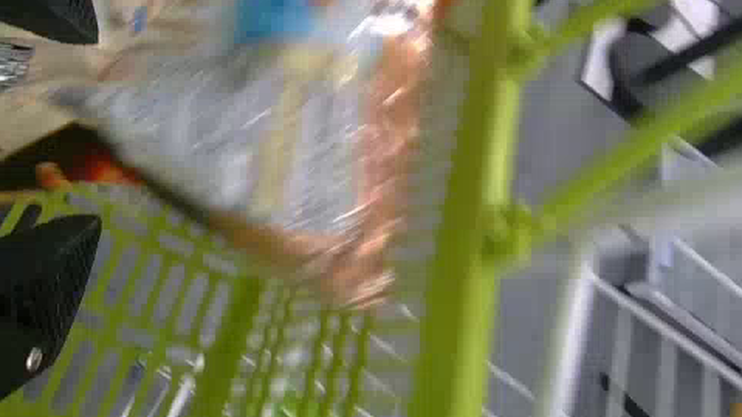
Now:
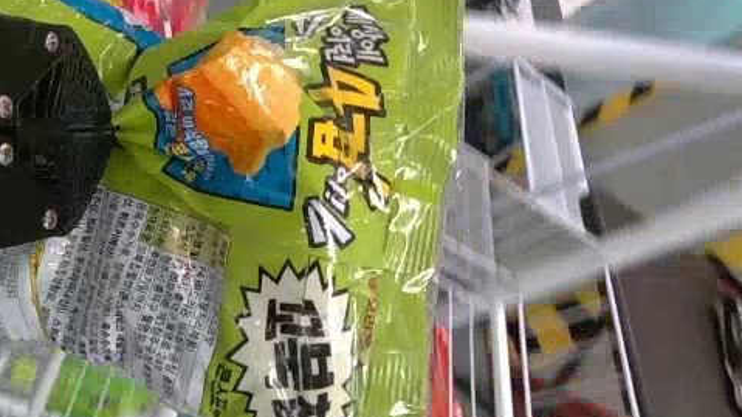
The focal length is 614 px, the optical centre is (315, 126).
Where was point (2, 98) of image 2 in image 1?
moved
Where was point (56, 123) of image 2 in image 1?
moved
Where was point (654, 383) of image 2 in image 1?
out of view
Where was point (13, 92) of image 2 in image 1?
moved
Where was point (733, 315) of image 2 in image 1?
out of view
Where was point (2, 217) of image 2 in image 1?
on the gripper
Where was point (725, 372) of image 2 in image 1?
out of view
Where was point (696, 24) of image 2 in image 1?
out of view
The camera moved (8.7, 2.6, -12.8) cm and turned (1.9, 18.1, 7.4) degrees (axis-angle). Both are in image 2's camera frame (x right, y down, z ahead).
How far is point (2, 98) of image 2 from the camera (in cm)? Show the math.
In image 1: it moved, so can't triangulate
Estimated depth: about 13.2 cm
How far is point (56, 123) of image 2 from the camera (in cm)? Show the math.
In image 1: it moved, so can't triangulate
Estimated depth: about 14.7 cm
